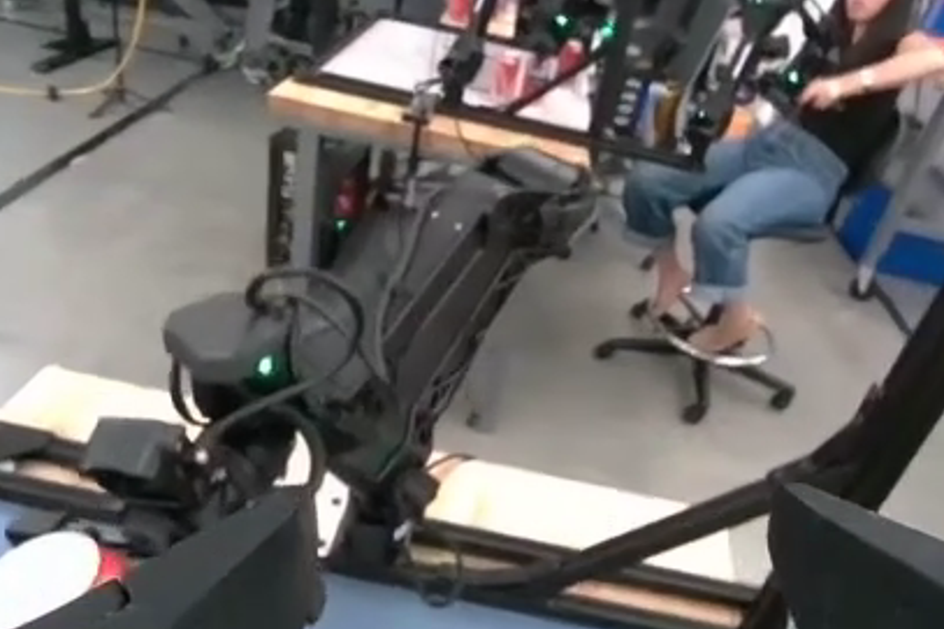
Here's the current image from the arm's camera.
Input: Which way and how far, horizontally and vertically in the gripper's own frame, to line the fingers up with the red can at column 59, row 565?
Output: In the end effector's frame, pointing the fingers straight at the red can at column 59, row 565 calls for a shift of 24.3 cm left and 17.9 cm down.
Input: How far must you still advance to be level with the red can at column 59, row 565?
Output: In the pointing direction, the distance still to close between the jaws and the red can at column 59, row 565 is 26.0 cm.
